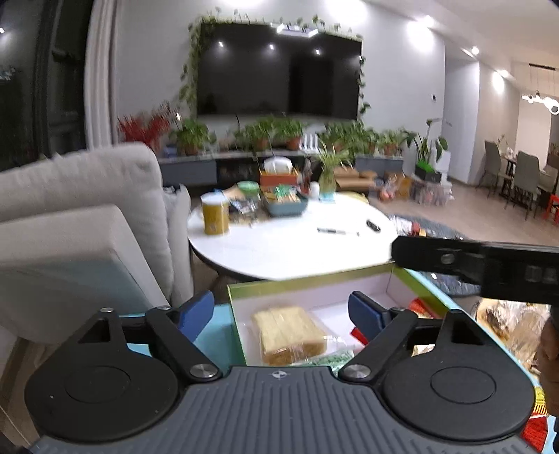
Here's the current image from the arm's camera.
Looking through the camera, the surface at <170, 69> is about 1.8 m away.
The distance from the camera to the surface at <95, 269> is 0.3 m.
In camera coordinates, the surface at <472, 84> has a depth of 2.7 m.
Looking through the camera, the surface at <456, 118> is about 3.1 m away.
The vector from the surface at <65, 146> to the surface at <178, 136> has a length of 1.0 m.
From where the picture was taken, the surface at <65, 146> is about 1.4 m away.
The surface at <178, 136> appears at a camera distance of 2.0 m.
